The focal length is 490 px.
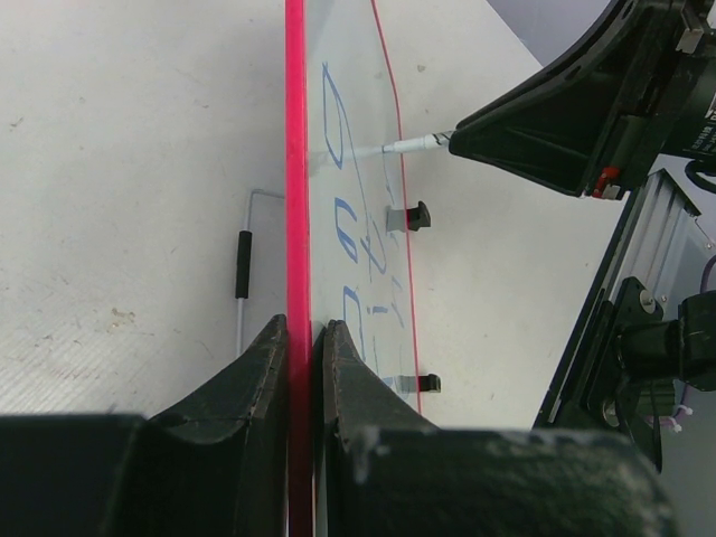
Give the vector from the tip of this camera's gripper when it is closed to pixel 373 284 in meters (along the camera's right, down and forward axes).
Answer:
(0.022, -0.011, 0.089)

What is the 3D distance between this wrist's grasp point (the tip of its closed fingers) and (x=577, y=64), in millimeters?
201

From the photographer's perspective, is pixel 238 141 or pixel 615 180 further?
pixel 238 141

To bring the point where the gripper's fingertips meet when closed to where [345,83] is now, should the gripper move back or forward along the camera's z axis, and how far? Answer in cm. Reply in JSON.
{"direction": "forward", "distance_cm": 6.4}

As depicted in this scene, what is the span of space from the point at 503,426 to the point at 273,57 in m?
0.405

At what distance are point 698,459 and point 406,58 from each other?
583mm

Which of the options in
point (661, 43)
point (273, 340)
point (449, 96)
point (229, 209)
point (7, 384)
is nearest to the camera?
point (273, 340)

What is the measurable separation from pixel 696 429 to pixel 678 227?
0.908 ft

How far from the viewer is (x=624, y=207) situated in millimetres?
661

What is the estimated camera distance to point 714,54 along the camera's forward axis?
210mm

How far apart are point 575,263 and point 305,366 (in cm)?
53.3

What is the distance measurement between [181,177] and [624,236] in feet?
1.817

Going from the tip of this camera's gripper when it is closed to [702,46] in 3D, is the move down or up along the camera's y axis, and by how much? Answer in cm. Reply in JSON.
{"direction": "up", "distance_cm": 11.0}

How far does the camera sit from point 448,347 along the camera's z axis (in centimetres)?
45.4

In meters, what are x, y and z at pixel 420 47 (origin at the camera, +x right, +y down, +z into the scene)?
(0.067, -0.243, 0.539)

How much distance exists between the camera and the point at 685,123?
23.9 centimetres

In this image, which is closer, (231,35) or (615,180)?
(615,180)

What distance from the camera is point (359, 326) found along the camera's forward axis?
0.194 meters

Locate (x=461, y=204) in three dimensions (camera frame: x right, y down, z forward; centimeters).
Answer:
(10.6, -6.6, 50.9)

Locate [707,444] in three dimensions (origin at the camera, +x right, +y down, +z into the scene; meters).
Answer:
(0.430, 0.217, 0.617)

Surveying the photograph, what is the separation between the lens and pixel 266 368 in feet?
0.323

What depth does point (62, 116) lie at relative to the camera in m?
0.333

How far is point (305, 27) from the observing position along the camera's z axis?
0.500ft

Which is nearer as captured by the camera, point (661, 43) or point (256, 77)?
point (661, 43)

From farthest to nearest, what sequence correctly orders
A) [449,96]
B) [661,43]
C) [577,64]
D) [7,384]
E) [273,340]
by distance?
[449,96], [7,384], [577,64], [661,43], [273,340]

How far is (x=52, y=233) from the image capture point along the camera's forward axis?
31.1 centimetres

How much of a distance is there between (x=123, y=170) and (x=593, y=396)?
1.656 ft
